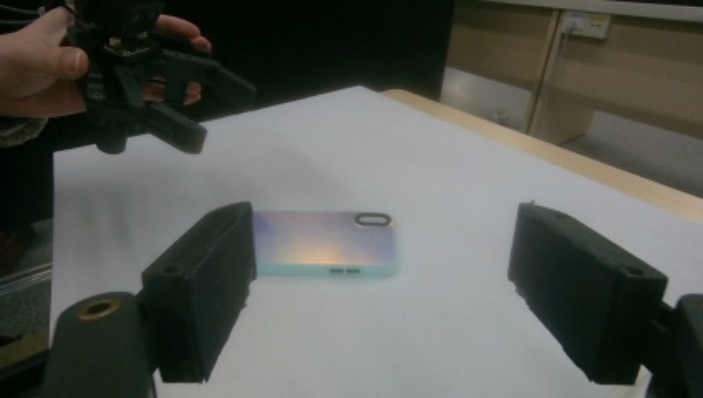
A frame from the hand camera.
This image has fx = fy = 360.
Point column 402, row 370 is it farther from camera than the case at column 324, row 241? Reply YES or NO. NO
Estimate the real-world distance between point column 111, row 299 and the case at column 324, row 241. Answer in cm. roughly 26.0cm
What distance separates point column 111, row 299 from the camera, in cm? roughly 6.2cm
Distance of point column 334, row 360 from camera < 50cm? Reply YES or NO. YES
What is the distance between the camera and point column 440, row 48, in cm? roughly 140.0cm
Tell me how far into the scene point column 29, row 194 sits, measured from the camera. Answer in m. roughly 0.922m
